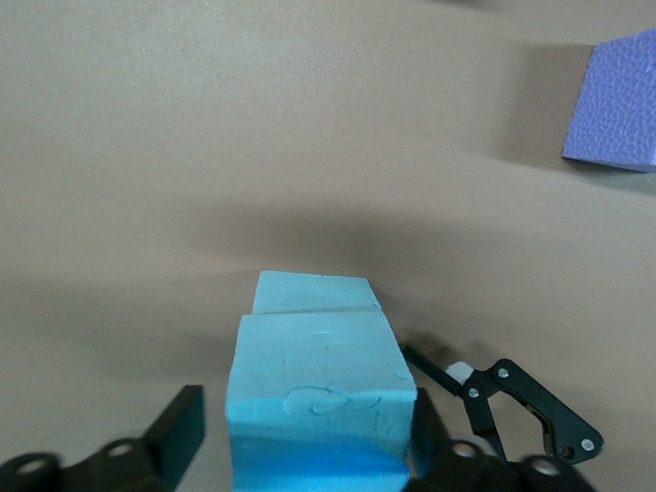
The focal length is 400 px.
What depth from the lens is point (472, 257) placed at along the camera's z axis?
0.776ft

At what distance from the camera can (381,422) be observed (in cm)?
12.1

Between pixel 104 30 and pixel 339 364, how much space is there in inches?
7.45

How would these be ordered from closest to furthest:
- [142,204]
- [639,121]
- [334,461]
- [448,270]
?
[334,461] → [639,121] → [142,204] → [448,270]

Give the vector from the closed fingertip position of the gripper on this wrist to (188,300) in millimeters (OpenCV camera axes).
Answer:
(-73, -33, 65)

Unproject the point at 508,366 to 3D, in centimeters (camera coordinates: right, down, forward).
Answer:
(9.7, 6.4, 21.7)

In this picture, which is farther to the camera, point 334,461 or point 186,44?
point 186,44

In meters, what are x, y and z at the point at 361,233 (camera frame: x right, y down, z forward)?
(0.017, -0.010, 0.226)

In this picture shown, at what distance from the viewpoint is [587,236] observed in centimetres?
23.9

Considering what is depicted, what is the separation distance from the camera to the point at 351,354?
13.8 cm

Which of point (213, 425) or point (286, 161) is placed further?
point (213, 425)

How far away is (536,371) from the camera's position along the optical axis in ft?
0.861

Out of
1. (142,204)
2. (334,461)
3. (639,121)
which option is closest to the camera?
(334,461)

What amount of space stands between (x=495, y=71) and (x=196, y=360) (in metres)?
0.236

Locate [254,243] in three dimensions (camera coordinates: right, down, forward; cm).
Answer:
(-4.3, -0.4, 22.3)

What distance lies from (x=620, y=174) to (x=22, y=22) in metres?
0.321

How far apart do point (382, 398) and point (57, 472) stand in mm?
87

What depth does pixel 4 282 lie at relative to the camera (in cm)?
21.8

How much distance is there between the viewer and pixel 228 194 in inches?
8.43

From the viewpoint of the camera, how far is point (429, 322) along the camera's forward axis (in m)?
0.246

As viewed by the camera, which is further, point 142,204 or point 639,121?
point 142,204

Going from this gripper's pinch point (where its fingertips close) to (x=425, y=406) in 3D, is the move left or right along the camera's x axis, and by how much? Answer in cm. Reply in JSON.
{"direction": "right", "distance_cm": 4.2}

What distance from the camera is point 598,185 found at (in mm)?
230

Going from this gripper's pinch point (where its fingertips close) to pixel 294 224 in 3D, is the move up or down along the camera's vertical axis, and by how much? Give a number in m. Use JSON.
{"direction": "up", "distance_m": 0.076}

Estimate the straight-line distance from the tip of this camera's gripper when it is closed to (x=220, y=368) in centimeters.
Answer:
9.8

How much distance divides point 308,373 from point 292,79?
146 mm

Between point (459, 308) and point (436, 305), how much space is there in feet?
0.051
